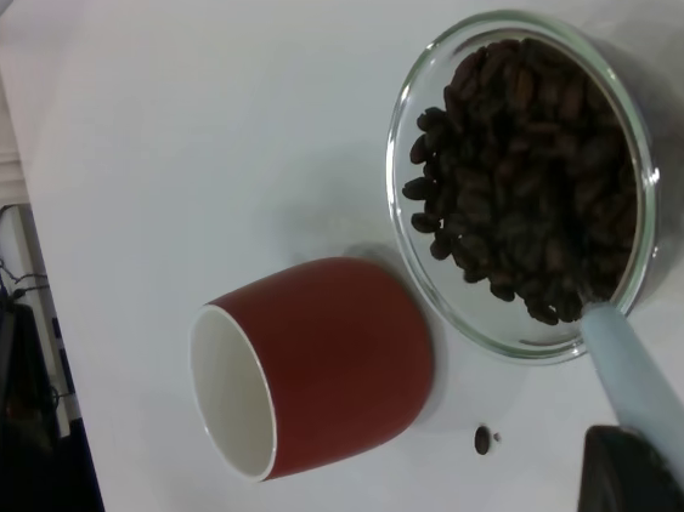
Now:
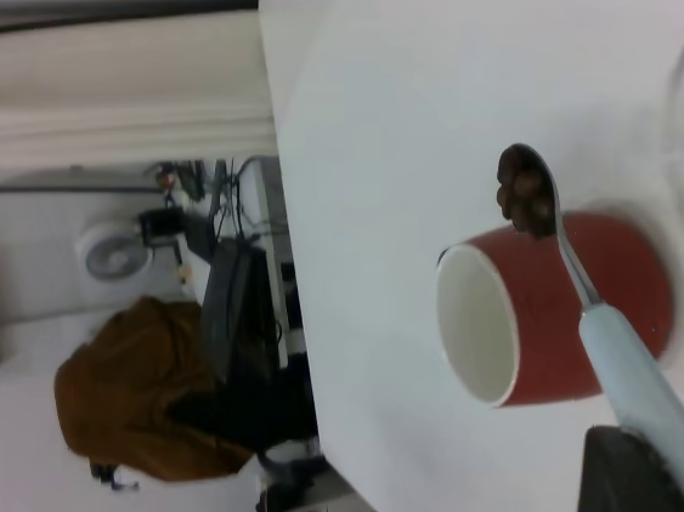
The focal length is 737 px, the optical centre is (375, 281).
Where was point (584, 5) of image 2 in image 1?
[320, 47]
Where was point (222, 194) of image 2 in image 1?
out of view
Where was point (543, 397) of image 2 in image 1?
[310, 463]
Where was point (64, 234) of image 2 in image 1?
out of view
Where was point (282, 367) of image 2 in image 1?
[63, 435]
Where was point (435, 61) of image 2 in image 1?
[182, 102]
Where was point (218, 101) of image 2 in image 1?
out of view
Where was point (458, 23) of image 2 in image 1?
[201, 63]
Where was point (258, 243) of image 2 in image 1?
[22, 299]
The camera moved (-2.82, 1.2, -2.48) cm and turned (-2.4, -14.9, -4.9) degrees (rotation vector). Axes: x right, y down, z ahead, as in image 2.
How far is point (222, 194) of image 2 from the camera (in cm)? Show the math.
Same point in image 1: out of view, so can't triangulate
Depth by eye ≈ 164.7 cm
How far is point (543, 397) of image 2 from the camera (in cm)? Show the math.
Same point in image 1: (310, 463)
Lens distortion: small
With the camera's turn undone = (310, 463) rotated by (2.4, 14.9, 4.9) degrees = (488, 434)
Parallax in x = 488 − 543 = -55 px
Pixels from centre = 488 − 375 = 113 px
Depth = (focal length × move right − pixels from centre × move ahead) ÷ parallax = (737 × (-2.82) − 113 × (-2.48)) ÷ (-55) = (-2078.34 − (-280.24)) ÷ (-55) = -1798.1 ÷ (-55) = 32.7 cm
